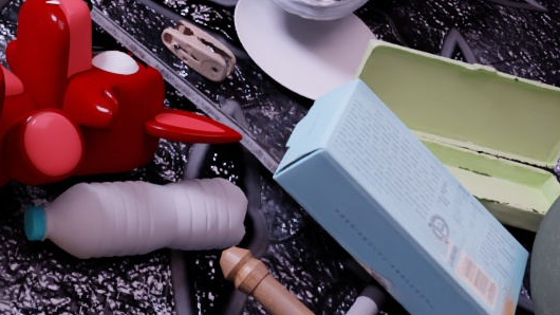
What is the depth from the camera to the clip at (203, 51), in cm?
72.5
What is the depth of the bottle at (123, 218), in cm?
58.4
